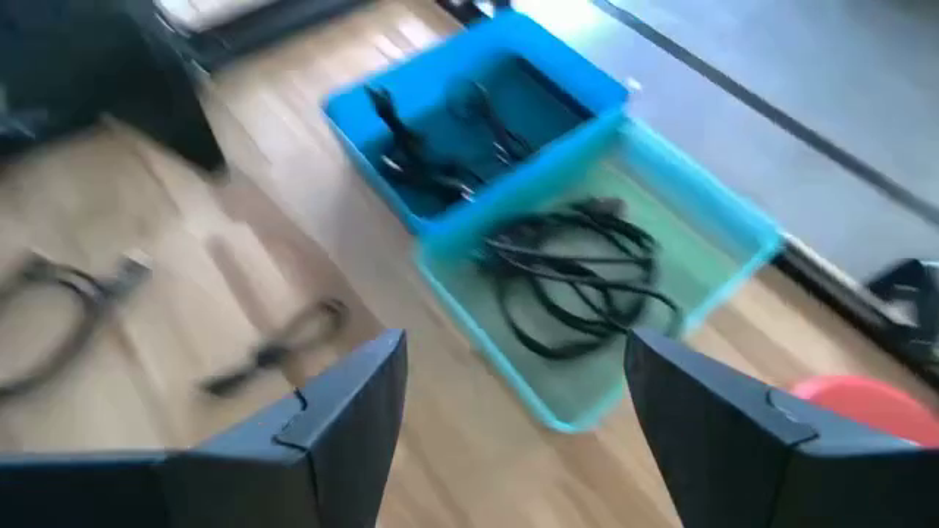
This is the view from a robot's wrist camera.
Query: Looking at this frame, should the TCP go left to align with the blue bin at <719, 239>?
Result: nope
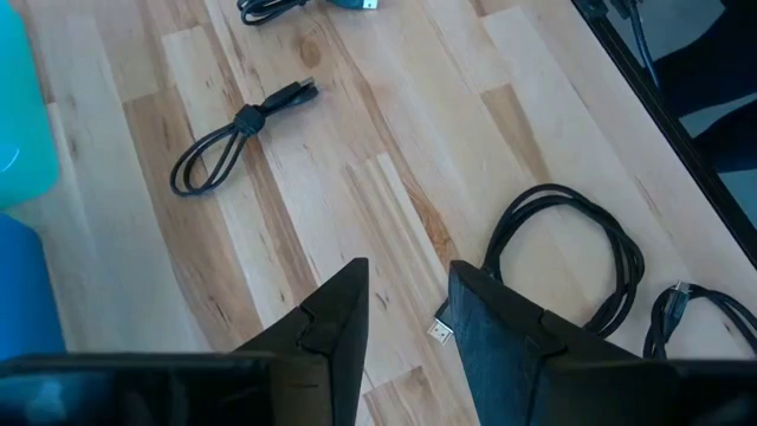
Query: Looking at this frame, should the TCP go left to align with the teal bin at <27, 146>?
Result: yep
